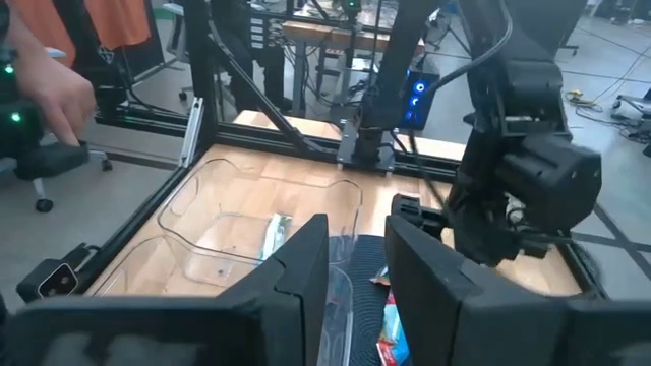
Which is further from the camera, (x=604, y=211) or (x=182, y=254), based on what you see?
(x=604, y=211)

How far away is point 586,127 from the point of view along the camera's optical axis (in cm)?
363.6

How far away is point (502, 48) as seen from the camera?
341 mm

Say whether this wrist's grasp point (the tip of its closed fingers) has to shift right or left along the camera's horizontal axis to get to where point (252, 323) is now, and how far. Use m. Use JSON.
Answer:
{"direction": "left", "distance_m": 0.018}

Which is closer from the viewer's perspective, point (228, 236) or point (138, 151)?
point (228, 236)

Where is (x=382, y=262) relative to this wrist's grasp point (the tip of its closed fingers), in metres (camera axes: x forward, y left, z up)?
(0.423, -0.084, -0.110)

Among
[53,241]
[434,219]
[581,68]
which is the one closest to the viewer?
[434,219]

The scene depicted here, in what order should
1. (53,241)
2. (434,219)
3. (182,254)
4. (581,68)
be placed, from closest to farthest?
1. (434,219)
2. (182,254)
3. (53,241)
4. (581,68)

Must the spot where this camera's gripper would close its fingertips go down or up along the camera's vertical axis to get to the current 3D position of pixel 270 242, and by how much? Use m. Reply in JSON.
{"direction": "down", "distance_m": 0.080}

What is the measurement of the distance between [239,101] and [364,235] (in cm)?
42.5

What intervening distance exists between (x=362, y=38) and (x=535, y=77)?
1826 millimetres

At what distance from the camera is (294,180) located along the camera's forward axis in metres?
0.703

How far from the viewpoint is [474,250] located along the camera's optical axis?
1.152 ft

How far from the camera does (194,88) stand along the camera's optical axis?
2.343 feet

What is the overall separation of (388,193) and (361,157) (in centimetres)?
10.5

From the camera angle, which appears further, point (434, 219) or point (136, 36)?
point (136, 36)

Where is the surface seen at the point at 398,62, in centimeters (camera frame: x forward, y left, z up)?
(57.1, -12.8, 20.9)

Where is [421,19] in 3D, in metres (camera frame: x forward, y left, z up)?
(0.510, -0.151, 0.254)

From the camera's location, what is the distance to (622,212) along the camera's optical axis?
237.3cm

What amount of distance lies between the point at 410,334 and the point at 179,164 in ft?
2.296

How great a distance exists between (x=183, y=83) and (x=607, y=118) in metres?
4.839

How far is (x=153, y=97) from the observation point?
9.621 ft

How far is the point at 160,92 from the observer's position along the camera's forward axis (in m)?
3.052

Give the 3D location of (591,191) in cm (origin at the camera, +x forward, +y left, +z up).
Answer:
(27.7, -22.6, -0.7)

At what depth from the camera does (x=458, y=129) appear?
305.2cm

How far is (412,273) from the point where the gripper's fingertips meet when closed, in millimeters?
29

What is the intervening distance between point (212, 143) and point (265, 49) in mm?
1864
